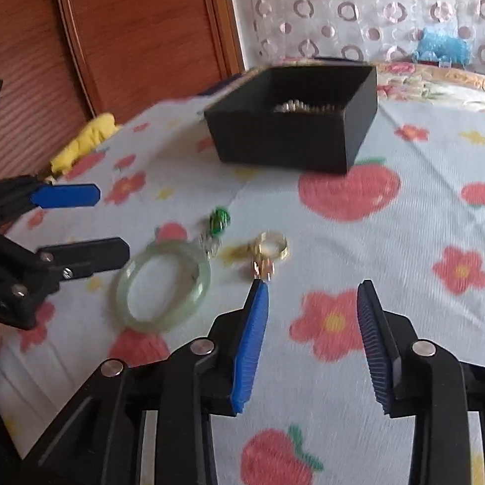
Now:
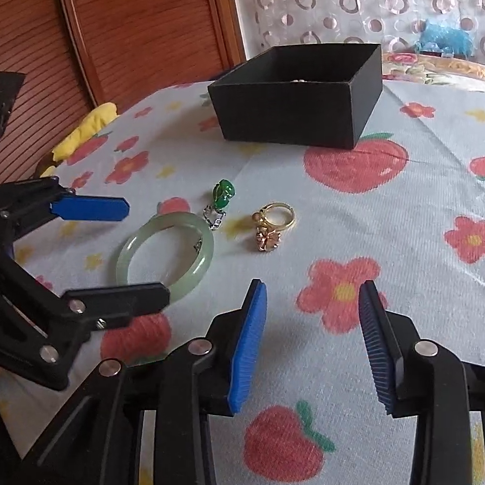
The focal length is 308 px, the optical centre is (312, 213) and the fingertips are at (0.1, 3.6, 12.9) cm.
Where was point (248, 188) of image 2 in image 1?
[244, 216]
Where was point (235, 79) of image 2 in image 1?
[230, 104]
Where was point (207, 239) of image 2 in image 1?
[204, 268]
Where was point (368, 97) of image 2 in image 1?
[362, 122]
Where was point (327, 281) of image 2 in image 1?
[318, 311]
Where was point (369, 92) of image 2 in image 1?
[363, 116]
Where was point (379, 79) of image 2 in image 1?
[373, 101]
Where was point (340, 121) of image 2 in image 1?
[333, 149]
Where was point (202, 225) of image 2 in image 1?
[199, 254]
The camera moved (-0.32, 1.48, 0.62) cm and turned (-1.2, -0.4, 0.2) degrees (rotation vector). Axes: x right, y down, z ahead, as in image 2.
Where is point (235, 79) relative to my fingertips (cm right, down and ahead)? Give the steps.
In image 1: (230, 104)
Lens distortion: too large to triangulate
Depth ~ 27.1 cm
Right of the camera ~ -7.5 cm
Down from the camera ~ -13.0 cm
From the fingertips = (right, down, depth) - fingertips = (-7.5, -13.0, 27.1) - (0.1, 3.6, 12.9) = (-7.6, -16.6, 14.2) cm
Between the fingers? no
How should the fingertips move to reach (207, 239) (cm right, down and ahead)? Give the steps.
In image 1: (204, 268)
Lens distortion: small
Without the rotation = (204, 268) rotated by (1.2, 0.4, -0.2) degrees = (207, 262)
Shift in y = 262 - 239 = 23 px
Pixels from centre = 262 - 213 = 49 px
Depth = (focal length * move down - pixels from centre * move ahead) / shift = (308 * 1.48 - 49 * 0.62) / 23 = (455.84 - 30.38) / 23 = 425.46 / 23 = 18.5 cm
Right of the camera ~ -6.6 cm
Down from the camera ~ 1.6 cm
From the fingertips = (right, down, depth) - fingertips = (-6.6, 1.6, 18.5) - (0.1, 3.6, 12.9) = (-6.7, -2.0, 5.6) cm
Between the fingers? no
